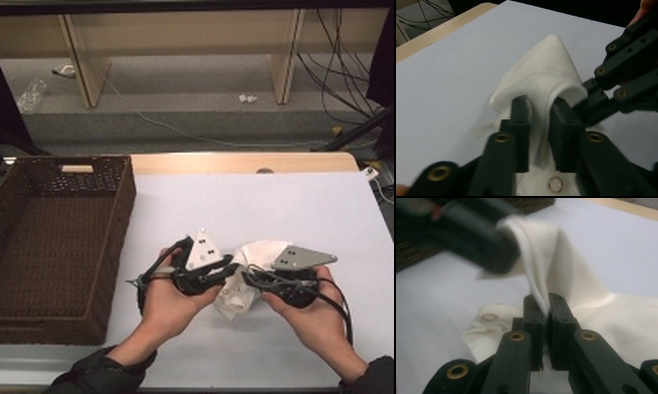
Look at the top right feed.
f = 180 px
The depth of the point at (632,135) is 0.217 meters.
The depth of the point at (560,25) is 0.391 meters.
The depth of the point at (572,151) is 0.075 meters.
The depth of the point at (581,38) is 0.354 meters.
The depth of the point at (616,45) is 0.136 meters.
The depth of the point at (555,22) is 0.402 meters.
